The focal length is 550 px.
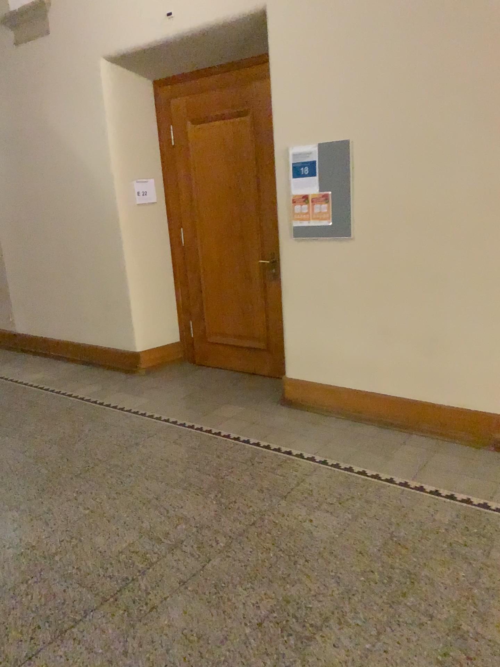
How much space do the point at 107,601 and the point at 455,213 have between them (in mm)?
2600

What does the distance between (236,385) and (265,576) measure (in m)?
2.38

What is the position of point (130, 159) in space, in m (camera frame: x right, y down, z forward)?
(-1.03, -1.45, 4.78)

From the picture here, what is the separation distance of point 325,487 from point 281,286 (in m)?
1.50

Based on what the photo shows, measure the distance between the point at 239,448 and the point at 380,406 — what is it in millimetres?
967

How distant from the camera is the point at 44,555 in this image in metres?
2.55

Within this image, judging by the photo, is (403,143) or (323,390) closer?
(403,143)

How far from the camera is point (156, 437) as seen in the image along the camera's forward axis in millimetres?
3713

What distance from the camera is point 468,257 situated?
3.11 meters

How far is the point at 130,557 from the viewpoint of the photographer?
248 cm

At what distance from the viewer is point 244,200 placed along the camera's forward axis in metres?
4.53

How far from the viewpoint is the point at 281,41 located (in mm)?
3494

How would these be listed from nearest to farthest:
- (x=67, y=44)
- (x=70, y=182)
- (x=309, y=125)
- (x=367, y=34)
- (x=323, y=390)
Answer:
(x=367, y=34)
(x=309, y=125)
(x=323, y=390)
(x=67, y=44)
(x=70, y=182)

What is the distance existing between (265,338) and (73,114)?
2.55m

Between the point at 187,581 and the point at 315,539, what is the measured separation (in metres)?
0.61

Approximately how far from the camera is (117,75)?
15.2 ft

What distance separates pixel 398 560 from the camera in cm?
235

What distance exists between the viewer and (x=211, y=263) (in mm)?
4910

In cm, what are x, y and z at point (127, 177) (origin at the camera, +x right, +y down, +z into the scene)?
(-105, -129, 480)

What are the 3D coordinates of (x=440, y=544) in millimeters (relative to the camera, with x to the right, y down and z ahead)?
(840, 959, 2428)

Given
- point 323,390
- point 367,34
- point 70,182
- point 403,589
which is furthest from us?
point 70,182

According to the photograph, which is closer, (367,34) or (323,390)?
(367,34)

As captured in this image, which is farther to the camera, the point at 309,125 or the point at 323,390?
the point at 323,390
